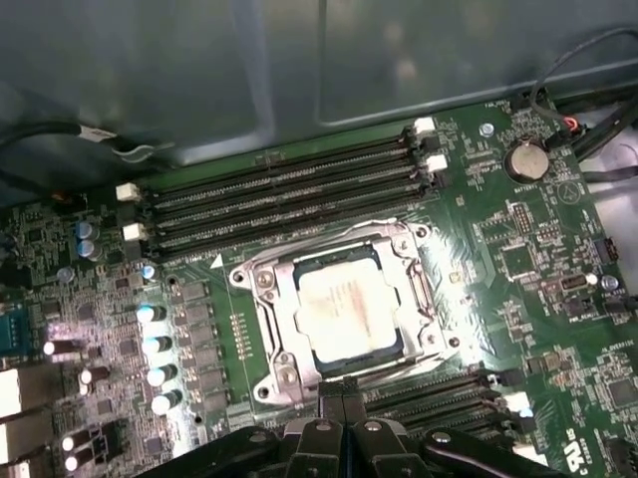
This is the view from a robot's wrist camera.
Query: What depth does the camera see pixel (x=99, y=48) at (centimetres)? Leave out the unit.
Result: 12.2
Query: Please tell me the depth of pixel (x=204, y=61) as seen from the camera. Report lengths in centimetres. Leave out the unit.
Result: 13.9
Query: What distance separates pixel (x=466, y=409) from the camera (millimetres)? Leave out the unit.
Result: 183
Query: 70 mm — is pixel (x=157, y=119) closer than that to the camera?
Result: no
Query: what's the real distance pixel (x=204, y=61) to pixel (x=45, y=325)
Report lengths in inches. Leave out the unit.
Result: 5.7
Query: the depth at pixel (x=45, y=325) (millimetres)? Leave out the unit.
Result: 187
